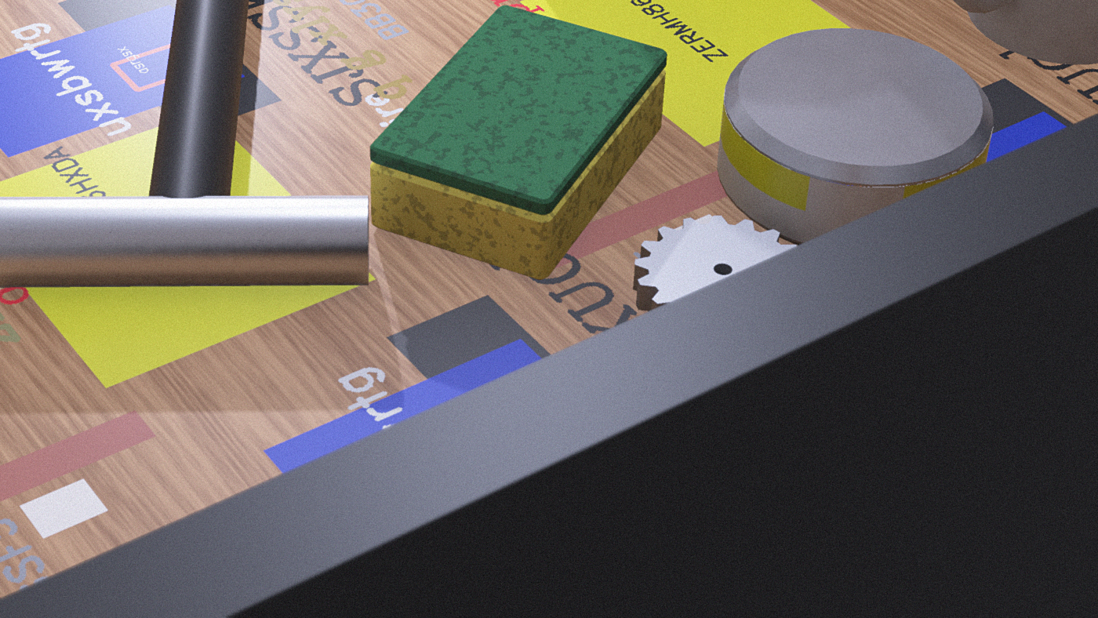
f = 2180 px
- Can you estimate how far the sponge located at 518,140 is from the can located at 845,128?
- Approx. 10.1 cm.
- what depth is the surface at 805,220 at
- Approx. 67.2 cm.
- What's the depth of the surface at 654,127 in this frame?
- Approx. 72.0 cm.
